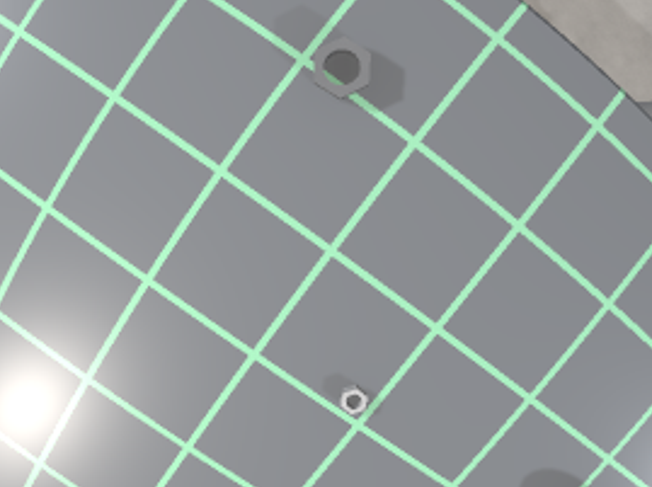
Query: Guess how far the nut at (357, 405) is from the lens.
Result: 250 mm.
Query: Estimate the distance that separates the nut at (357, 405) and pixel (604, 371).
Result: 104 mm.
Query: What distance separates pixel (599, 102) from the camera?
Result: 233 mm.
Query: Taking 100 mm as the threshold, is pixel (260, 86) beyond it from the camera? Return a boolean.
Result: True
Query: 200 mm — is pixel (604, 371) closer than that to the camera? Return a boolean.
Result: False
